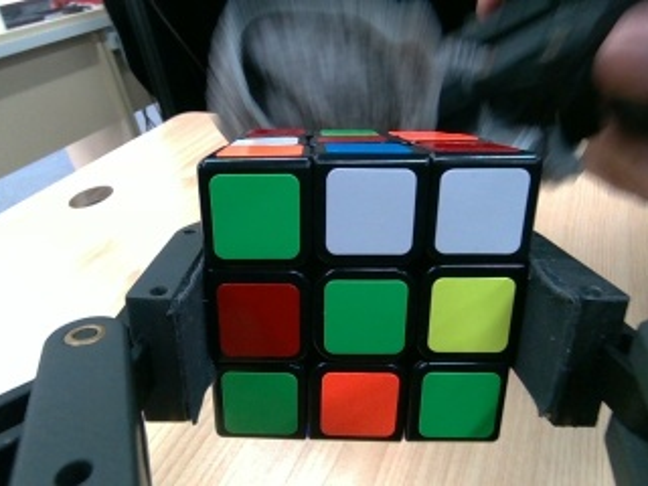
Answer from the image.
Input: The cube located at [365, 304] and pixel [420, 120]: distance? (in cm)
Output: 10 cm.
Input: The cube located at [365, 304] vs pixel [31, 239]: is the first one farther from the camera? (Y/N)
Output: N.
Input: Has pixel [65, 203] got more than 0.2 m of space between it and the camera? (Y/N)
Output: Y.
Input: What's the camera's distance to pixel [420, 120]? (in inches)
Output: 7 in.
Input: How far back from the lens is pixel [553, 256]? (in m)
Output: 0.09 m.
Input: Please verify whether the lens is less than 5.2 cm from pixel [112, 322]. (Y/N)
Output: N.
